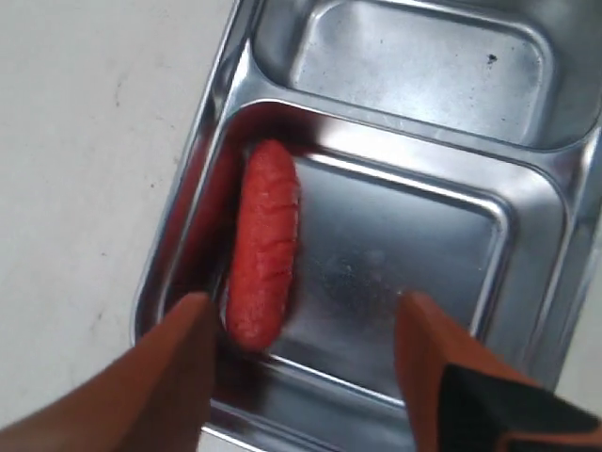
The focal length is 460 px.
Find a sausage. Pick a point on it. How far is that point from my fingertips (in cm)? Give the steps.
Where the fingertips would meet: at (306, 328), depth ≈ 12.0 cm
Sausage: at (268, 214), depth ≈ 20.5 cm
Forward = object depth - fingertip depth = 20.5 - 12.0 = 8.5 cm
Right of the fingertips ≈ -1.5 cm
Down from the fingertips ≈ -2.8 cm
Straight-line distance = √(forward² + right² + down²) = √(8.5² + (-1.5)² + (-2.8)²) = 9.1 cm
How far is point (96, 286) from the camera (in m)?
0.24
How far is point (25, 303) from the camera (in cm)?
24.9
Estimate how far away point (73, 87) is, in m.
0.26
